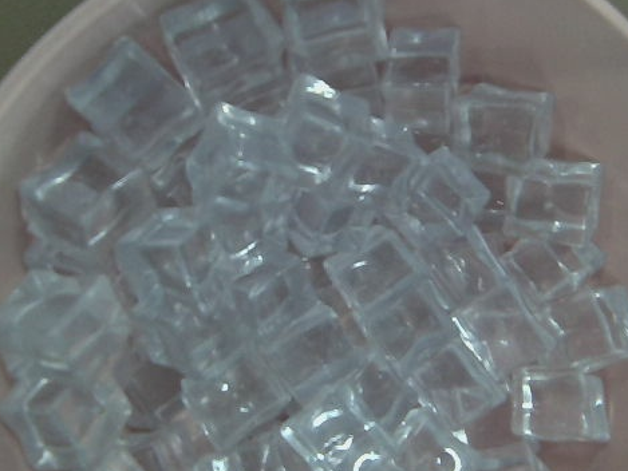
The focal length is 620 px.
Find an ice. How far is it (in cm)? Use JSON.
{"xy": [560, 403], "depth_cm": 19.6}
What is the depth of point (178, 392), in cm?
18.0
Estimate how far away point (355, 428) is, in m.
0.190
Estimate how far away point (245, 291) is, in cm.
18.0
